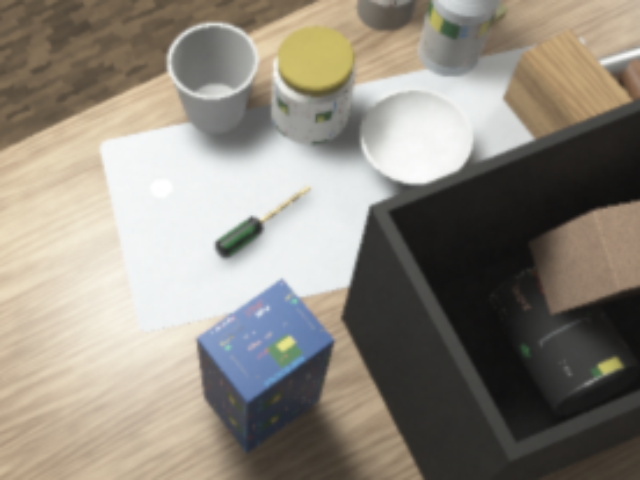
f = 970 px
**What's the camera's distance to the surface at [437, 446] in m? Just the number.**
0.766

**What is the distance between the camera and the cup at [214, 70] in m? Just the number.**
0.984

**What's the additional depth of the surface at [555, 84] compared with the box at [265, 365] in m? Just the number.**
0.227

